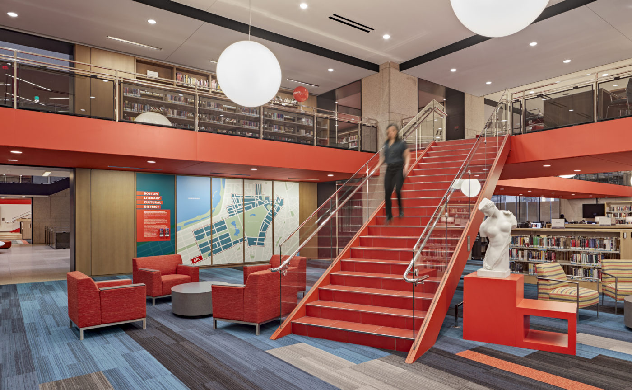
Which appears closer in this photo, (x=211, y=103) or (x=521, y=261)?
(x=211, y=103)

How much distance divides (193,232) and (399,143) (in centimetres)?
821

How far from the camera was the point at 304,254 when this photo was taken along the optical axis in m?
6.26

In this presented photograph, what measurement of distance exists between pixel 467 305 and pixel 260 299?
287cm

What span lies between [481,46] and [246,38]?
21.2ft

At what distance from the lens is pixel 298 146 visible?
1007 cm

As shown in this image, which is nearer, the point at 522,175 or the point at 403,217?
the point at 403,217

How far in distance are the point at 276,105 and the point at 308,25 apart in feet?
7.50

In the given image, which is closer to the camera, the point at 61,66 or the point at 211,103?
the point at 61,66

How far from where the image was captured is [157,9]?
8695mm

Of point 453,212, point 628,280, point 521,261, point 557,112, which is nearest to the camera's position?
point 453,212

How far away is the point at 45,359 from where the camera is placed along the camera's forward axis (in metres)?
4.57

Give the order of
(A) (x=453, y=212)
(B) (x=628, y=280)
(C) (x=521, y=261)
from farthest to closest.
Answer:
(C) (x=521, y=261), (B) (x=628, y=280), (A) (x=453, y=212)

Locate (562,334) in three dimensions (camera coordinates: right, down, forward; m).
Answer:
(3.31, 1.87, 5.17)

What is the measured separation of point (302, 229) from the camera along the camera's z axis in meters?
6.44

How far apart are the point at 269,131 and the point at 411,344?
642cm

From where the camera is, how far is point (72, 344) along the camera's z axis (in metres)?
5.12

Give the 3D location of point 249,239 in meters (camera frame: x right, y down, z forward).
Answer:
(-2.24, 1.52, 13.05)

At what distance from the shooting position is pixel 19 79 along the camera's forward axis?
6.75 m

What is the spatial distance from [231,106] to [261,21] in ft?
8.25

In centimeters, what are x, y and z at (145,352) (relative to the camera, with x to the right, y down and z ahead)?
(-213, 197, 481)

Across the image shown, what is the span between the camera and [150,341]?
17.1 feet

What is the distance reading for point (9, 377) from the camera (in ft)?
13.2
